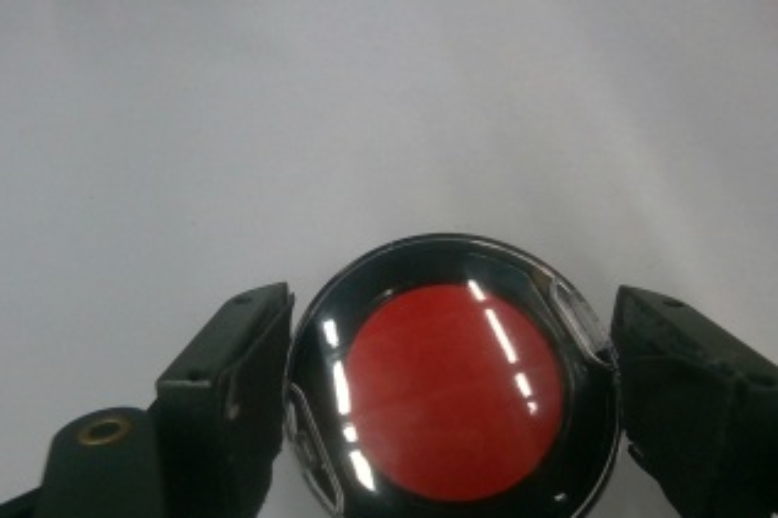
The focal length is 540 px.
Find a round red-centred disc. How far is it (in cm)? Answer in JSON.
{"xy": [450, 364], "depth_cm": 8.3}
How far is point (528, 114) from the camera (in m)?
0.175
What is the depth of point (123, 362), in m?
0.139
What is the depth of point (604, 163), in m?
0.167
